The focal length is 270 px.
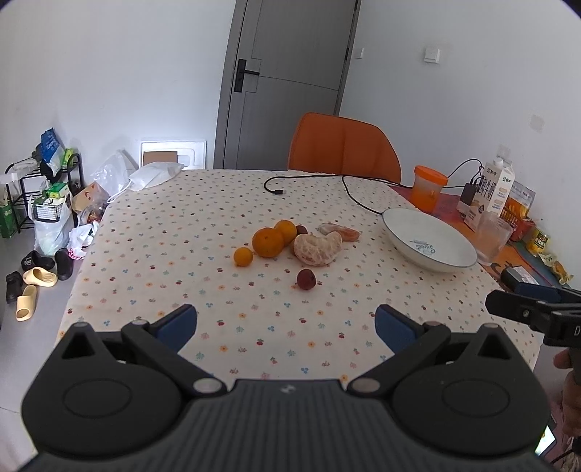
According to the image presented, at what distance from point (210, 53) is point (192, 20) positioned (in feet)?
0.94

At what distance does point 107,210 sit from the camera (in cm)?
41.2

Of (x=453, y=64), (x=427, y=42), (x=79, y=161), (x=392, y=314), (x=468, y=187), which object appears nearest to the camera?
(x=392, y=314)

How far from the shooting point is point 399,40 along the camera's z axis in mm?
1153

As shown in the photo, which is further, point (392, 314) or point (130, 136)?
point (130, 136)

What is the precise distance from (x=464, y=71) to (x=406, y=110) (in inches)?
17.36

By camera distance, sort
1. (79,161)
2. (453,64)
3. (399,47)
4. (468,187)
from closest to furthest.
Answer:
(468,187), (453,64), (399,47), (79,161)

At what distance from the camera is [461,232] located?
0.62 metres

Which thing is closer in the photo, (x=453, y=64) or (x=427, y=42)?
(x=453, y=64)

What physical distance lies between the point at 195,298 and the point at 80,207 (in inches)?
65.28

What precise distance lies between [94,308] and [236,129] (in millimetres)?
1721

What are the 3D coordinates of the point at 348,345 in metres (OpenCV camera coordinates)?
(0.066, 0.110, 0.271)

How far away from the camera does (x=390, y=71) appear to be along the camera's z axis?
1289mm

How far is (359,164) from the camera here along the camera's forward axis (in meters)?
1.01

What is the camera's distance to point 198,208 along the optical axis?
468 mm

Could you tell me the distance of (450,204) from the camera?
2.645 ft

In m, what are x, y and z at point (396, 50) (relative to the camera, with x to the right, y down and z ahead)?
(0.646, -1.137, 1.204)

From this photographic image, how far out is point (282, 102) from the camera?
171.8cm

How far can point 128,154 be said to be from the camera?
1568mm

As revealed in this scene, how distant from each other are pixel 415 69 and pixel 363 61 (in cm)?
54.0

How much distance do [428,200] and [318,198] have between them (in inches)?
12.75

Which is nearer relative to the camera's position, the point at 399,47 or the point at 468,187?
the point at 468,187

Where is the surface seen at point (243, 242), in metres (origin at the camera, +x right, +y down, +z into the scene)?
(-0.065, 0.000, 0.401)
